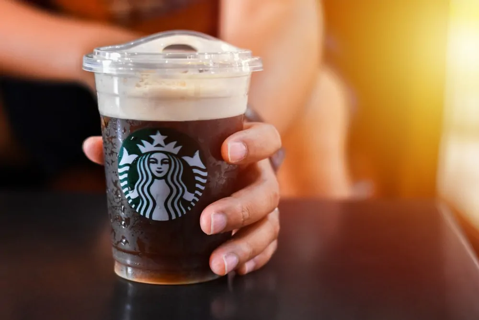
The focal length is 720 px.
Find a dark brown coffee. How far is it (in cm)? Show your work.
Position in the image: (166, 194)
Edge pixels: (157, 282), (172, 122)
Size in the image = √((172 - 157)² + (282 - 122)²) = 161 px
Physical size ≈ 9.3 cm
Distance = focal length × physical size / size in the image = 720 × 9.3 / 161 = 41.6 cm
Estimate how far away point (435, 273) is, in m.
0.453
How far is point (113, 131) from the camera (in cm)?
41.7
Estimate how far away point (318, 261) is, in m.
0.470
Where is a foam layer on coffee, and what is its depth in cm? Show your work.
Position in the image: (172, 97)
Edge pixels: (98, 97), (246, 98)
Size in the image = √((246 - 98)² + (98 - 97)²) = 148 px
Physical size ≈ 8.4 cm
Distance = focal length × physical size / size in the image = 720 × 8.4 / 148 = 40.9 cm
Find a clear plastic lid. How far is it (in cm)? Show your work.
Position in the image: (172, 56)
Edge pixels: (83, 58), (258, 58)
Size in the image = 258 - 83 = 175 px
Physical size ≈ 10.2 cm
Distance = focal length × physical size / size in the image = 720 × 10.2 / 175 = 42.0 cm
